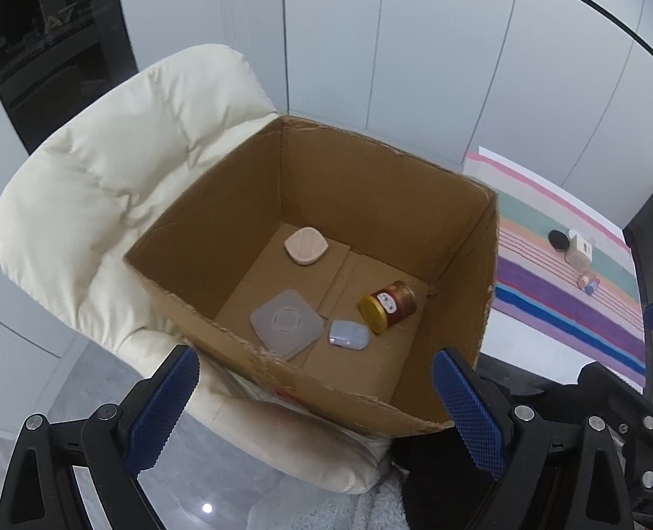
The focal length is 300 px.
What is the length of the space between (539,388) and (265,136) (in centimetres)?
56.5

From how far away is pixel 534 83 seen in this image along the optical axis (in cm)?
74.5

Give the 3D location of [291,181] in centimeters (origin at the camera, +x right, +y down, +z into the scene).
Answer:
(-5.3, -12.7, 44.3)

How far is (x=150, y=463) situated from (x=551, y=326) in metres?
0.556

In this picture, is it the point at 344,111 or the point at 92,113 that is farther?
the point at 344,111

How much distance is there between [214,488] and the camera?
0.593 m

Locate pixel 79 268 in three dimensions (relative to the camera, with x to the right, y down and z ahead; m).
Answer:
(-0.288, 0.004, 0.262)

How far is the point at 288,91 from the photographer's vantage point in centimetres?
130.8

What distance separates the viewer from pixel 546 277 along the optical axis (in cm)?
45.3

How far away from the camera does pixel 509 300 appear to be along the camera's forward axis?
16.71 inches

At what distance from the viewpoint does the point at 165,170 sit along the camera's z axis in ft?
1.309

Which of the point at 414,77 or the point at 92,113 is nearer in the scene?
the point at 92,113

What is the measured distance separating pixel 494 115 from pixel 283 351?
45.73 inches

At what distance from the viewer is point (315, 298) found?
448 mm

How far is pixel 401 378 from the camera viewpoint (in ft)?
1.259

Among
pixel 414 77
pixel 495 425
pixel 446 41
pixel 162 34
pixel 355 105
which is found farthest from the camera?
pixel 355 105

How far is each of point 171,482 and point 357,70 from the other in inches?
63.75
